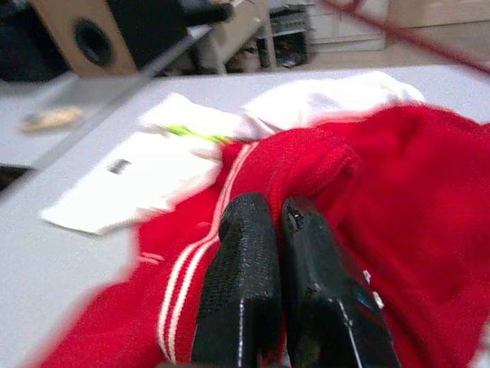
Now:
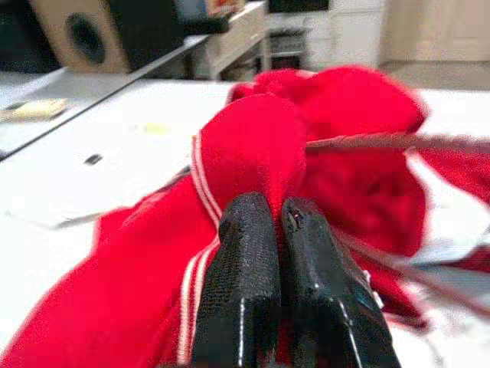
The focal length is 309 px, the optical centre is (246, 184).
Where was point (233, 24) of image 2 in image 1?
[234, 11]
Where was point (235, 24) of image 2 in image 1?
[236, 10]
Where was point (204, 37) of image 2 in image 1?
[207, 27]
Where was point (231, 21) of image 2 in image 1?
[232, 7]
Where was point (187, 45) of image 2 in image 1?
[190, 38]
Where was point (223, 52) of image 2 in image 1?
[226, 40]
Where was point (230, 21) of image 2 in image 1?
[231, 7]
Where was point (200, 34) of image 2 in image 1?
[202, 24]
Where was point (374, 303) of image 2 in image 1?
on the gripper
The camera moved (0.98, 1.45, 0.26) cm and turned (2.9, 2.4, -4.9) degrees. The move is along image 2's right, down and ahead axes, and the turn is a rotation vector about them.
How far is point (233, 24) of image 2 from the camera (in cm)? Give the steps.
Match in image 1: (234, 11)
Lens distortion: small
Without the rotation = (234, 11) rotated by (-2.9, -2.4, 4.9) degrees = (235, 30)
Shift in y = 30 − 24 = 6 px, too small to triangulate
Estimated depth ≈ 103.9 cm
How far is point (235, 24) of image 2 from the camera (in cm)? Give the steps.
Match in image 1: (236, 10)
Lens distortion: small
Without the rotation = (236, 10) rotated by (-2.9, -2.4, 4.9) degrees = (237, 29)
Shift in y = 29 − 24 = 5 px, too small to triangulate
Estimated depth ≈ 105.5 cm
